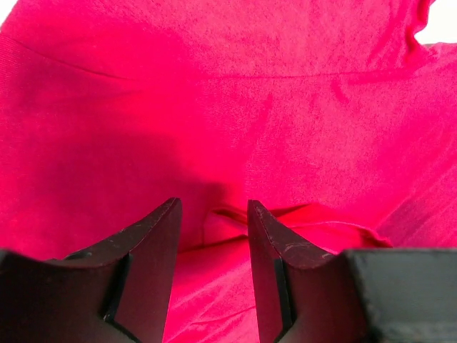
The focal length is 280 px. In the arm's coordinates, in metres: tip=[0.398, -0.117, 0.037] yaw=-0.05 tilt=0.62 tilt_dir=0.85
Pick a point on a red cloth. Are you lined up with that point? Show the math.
Red cloth: pixel (218, 103)
Where the gripper would land if it went straight down: (200, 190)
Error right in the image ≈ 0.011 m
Error up in the image ≈ 0.050 m
Image right, in the arm's axes = (cos(yaw), sin(yaw)) = (cos(-0.05), sin(-0.05)) = (0.999, -0.050)
Image up, in the arm's axes = (-sin(yaw), cos(yaw)) = (0.050, 0.999)
Move = error right × image right + error up × image up = 0.011 × (0.999, -0.050) + 0.050 × (0.050, 0.999) = (0.013, 0.049) m
Goal = tip + move = (0.398, -0.117) + (0.013, 0.049) = (0.411, -0.068) m
Length of the move = √(0.013² + 0.049²) = 0.051 m
Lined up (within 0.02 m)? 0.051 ≥ 0.02, so no
